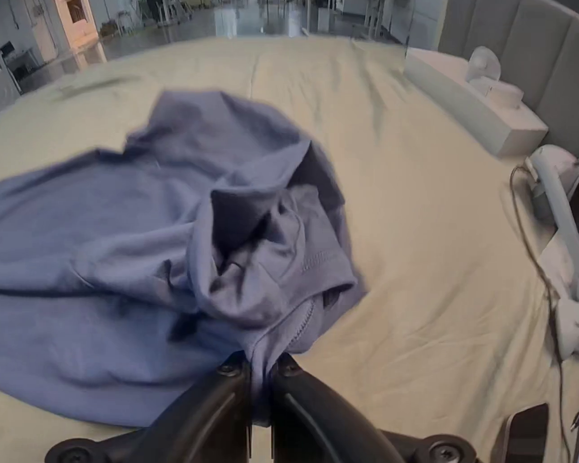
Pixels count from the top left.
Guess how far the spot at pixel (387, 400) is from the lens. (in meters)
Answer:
0.142m
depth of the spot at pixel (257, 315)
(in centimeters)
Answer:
10.1cm
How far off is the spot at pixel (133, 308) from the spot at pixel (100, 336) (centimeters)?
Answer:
3.6cm
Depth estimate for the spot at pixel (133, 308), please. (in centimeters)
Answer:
16.1cm
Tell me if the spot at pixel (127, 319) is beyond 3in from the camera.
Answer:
yes
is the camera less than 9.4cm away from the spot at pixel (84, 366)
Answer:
no
